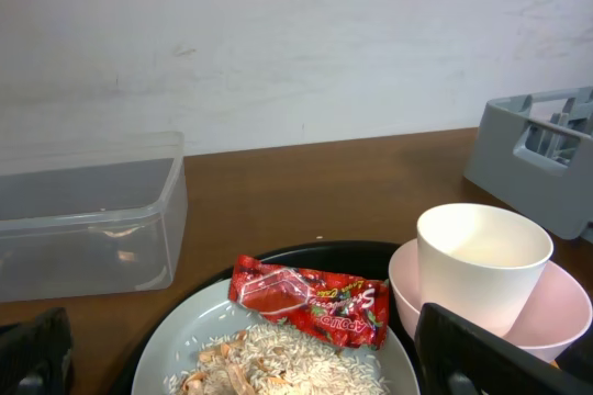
Q1. How far is the pink bowl at (555, 318) from my fingertips? Measure in centimeters. Roughly is fine.
A1. ~27 centimeters

